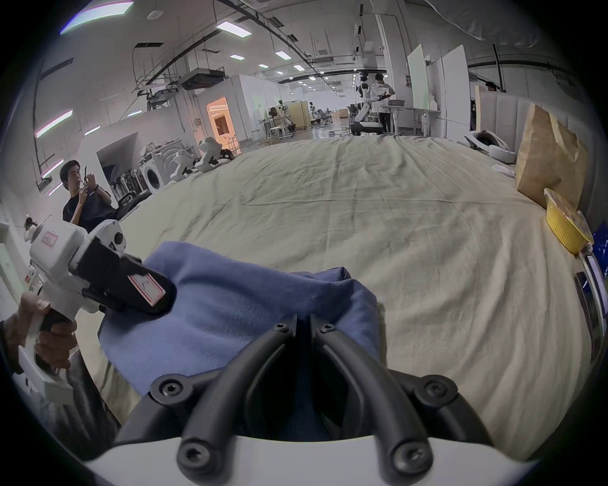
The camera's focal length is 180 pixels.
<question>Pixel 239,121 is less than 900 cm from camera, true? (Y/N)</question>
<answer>Y.</answer>
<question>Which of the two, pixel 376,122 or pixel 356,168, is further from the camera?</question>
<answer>Pixel 376,122.</answer>
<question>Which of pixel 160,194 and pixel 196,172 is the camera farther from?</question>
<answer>Pixel 196,172.</answer>
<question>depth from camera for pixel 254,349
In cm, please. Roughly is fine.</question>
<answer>7 cm.</answer>
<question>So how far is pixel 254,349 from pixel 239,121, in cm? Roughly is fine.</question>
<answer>752 cm.</answer>
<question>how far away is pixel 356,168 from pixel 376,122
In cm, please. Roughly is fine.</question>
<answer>386 cm.</answer>
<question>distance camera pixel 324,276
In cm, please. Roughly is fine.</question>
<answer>14 cm.</answer>
